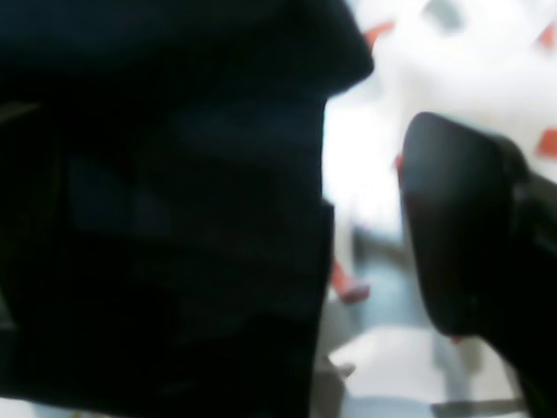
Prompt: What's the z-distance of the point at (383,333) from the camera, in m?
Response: 0.129 metres

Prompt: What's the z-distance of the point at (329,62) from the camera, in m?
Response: 0.106 metres

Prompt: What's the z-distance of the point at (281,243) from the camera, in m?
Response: 0.104 metres

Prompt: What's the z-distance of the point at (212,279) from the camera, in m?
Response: 0.105 metres

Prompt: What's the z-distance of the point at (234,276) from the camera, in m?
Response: 0.105 metres

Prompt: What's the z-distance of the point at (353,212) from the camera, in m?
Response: 0.116 metres

